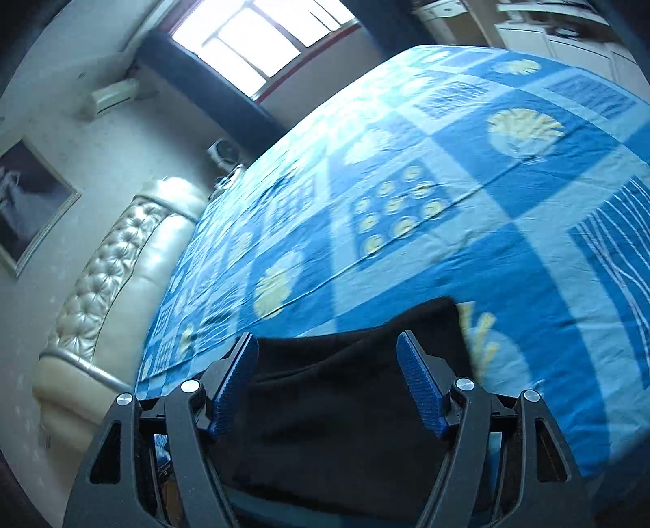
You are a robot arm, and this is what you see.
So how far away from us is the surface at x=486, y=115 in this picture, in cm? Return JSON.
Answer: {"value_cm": 28.8}
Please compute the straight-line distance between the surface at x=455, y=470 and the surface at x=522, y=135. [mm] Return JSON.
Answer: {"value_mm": 374}
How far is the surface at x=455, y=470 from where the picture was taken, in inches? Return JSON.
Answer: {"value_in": 1.6}
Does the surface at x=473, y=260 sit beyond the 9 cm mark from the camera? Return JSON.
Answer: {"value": true}
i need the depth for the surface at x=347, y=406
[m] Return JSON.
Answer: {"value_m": 0.196}
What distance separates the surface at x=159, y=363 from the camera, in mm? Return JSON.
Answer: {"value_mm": 712}
